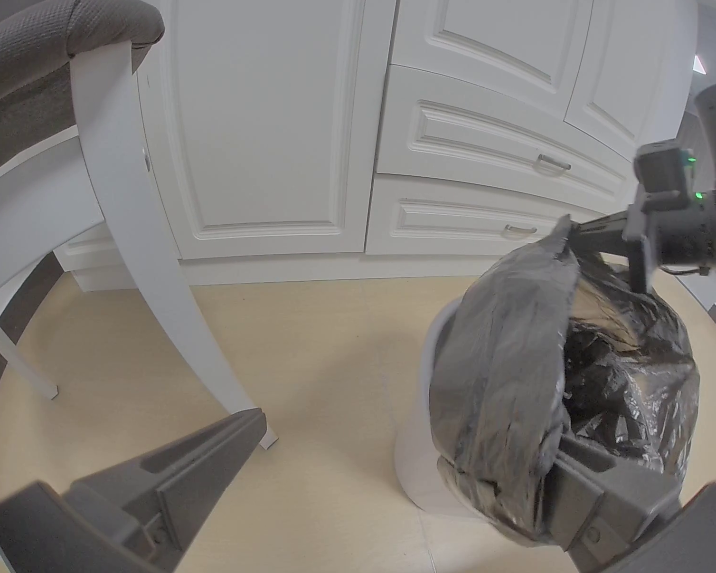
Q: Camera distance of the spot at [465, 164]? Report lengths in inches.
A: It's 16.4 in away.
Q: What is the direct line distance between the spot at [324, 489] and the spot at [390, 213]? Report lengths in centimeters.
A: 48.3 cm or so.
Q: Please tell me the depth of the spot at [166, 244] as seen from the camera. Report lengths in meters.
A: 0.105 m.
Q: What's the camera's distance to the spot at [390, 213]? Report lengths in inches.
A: Estimated at 19.0 in.
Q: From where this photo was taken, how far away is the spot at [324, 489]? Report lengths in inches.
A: I'd say 10.6 in.
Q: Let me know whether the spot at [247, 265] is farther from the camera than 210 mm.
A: yes
